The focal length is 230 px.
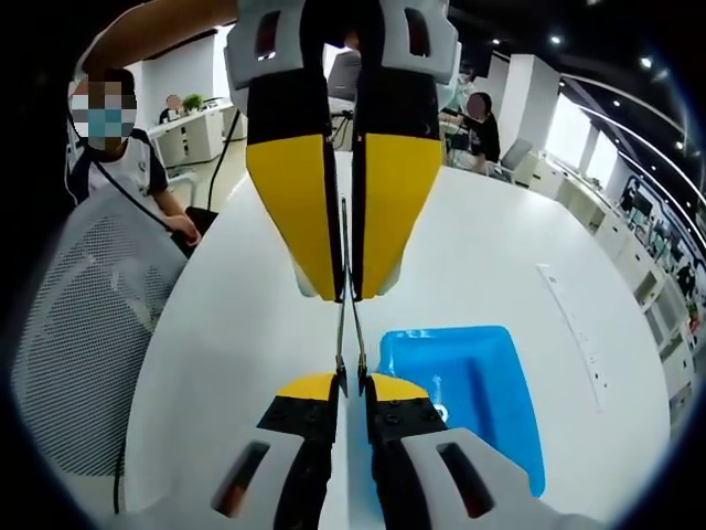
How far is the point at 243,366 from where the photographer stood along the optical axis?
182 millimetres

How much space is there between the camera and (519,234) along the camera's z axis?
16.01 inches

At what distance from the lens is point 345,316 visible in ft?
0.772

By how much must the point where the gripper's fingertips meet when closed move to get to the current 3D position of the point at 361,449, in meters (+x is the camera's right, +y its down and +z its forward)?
(0.001, 0.079, 0.018)

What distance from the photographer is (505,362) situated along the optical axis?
6.44 inches

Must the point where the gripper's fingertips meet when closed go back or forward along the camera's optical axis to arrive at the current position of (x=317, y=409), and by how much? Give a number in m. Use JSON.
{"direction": "back", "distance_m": 0.052}

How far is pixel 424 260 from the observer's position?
1.020 ft

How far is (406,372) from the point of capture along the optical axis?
193 mm

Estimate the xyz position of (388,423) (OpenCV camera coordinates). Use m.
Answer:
(0.011, 0.051, 0.066)

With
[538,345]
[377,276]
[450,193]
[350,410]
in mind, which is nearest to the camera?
[377,276]

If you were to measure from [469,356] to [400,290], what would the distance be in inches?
4.25

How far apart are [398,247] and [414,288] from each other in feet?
0.710

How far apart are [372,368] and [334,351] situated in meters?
0.038

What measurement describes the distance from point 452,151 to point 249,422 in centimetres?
236.3

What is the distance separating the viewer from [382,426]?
0.064 metres

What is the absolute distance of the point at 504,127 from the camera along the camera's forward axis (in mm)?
2848

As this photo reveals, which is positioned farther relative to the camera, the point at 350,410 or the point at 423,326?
the point at 423,326

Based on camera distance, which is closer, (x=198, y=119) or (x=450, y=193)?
(x=450, y=193)

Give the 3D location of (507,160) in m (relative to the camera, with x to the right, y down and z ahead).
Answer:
(1.374, -0.985, 1.604)

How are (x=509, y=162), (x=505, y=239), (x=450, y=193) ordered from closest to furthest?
1. (x=505, y=239)
2. (x=450, y=193)
3. (x=509, y=162)

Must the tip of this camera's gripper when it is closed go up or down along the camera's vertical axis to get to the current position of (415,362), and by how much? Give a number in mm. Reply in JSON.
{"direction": "down", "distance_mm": 21}

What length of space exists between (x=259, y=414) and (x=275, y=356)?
58mm

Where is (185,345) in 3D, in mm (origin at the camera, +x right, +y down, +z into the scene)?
(-172, 76, 183)

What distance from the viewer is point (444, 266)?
0.305 meters

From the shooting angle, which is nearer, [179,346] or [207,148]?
[179,346]

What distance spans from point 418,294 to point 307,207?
230 mm

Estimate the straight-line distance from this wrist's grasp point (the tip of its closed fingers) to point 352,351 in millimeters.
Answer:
84
